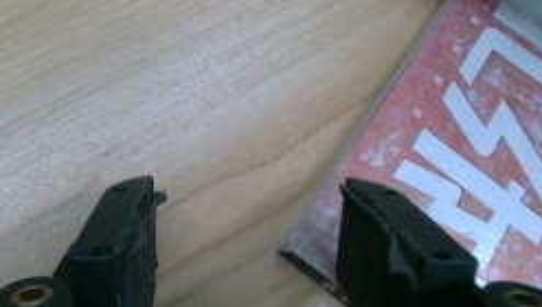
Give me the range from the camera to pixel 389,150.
Maybe 13.1 centimetres.
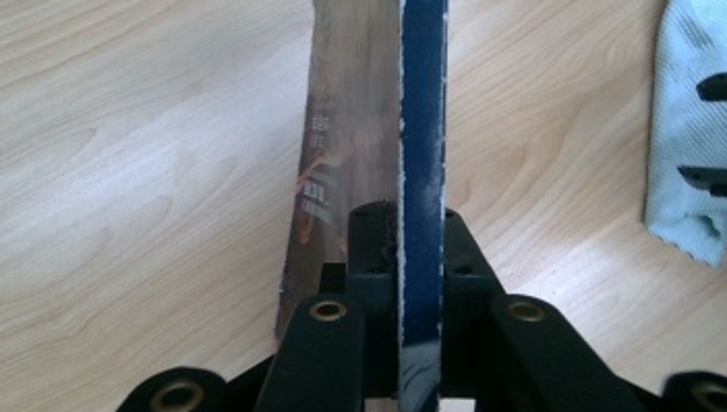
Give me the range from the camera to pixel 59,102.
Maybe 28.5 centimetres.
